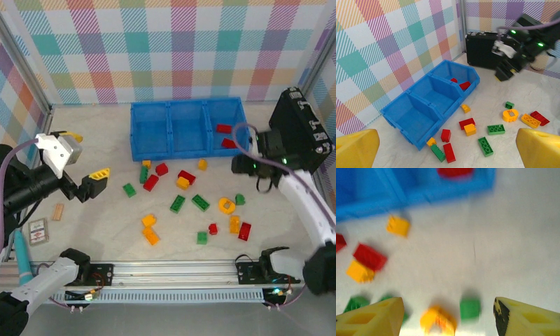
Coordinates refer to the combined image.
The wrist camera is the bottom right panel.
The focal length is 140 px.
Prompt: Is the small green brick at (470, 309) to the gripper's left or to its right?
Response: right

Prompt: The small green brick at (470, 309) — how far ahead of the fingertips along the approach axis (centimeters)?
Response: 8.9

